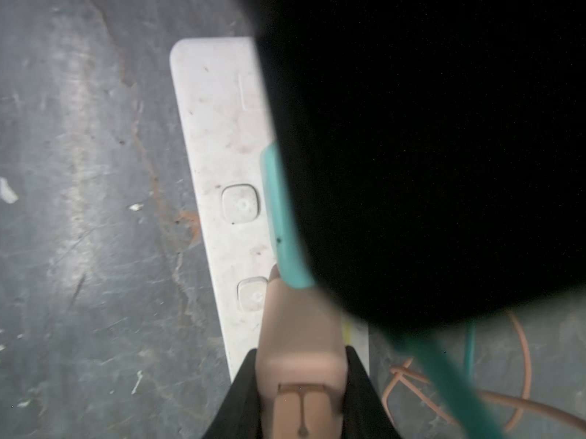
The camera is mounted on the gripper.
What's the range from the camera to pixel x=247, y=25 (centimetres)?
Pixel x=247, y=25 sits about 11.8cm away.
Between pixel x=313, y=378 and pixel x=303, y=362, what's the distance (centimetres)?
0.5cm
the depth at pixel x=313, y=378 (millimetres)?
Depth: 65mm.
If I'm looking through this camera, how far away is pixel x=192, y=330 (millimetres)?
Roughly 150mm from the viewpoint.
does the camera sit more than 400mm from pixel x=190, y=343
nope
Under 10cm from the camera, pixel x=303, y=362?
yep
